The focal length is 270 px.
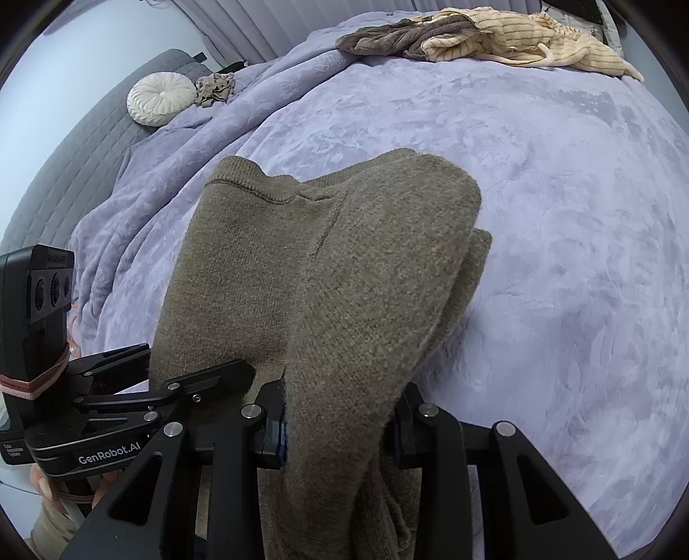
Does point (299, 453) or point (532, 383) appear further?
point (532, 383)

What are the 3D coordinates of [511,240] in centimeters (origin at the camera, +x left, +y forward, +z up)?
(-14.8, 18.7, 4.6)

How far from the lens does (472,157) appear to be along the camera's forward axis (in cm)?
24.0

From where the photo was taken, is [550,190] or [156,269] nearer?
[550,190]

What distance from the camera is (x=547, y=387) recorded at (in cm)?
13.0

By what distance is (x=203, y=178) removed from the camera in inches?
18.33

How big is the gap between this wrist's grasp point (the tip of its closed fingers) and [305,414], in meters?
0.053

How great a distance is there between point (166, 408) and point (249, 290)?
0.281ft

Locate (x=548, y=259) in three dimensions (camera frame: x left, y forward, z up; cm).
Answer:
(-17.2, 16.4, 2.9)

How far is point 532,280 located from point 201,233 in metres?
0.244

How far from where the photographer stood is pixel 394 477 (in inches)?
3.83

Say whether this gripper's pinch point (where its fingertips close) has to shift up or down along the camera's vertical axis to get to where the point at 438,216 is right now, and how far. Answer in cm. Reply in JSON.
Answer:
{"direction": "up", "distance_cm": 6.1}

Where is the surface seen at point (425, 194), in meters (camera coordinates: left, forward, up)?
(-0.029, 0.078, 0.033)

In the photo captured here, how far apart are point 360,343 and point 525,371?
144mm

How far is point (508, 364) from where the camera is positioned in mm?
151

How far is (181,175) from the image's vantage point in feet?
1.540

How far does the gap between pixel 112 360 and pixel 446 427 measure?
203 mm

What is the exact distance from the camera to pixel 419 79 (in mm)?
343

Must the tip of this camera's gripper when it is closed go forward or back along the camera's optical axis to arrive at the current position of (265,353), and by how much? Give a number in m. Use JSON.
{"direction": "forward", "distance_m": 0.021}

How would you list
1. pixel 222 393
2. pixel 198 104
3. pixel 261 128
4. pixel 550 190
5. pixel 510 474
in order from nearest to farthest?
1. pixel 510 474
2. pixel 222 393
3. pixel 550 190
4. pixel 261 128
5. pixel 198 104

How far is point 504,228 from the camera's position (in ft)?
0.637

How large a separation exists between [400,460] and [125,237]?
67.7 centimetres

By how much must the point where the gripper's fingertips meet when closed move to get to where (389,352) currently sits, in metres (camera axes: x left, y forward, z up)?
(-0.014, -0.055, 0.020)

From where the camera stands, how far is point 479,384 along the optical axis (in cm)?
15.4

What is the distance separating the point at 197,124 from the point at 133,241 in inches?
24.99

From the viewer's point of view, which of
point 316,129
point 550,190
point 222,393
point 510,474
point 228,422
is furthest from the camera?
point 316,129

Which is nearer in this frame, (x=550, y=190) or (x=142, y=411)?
(x=142, y=411)
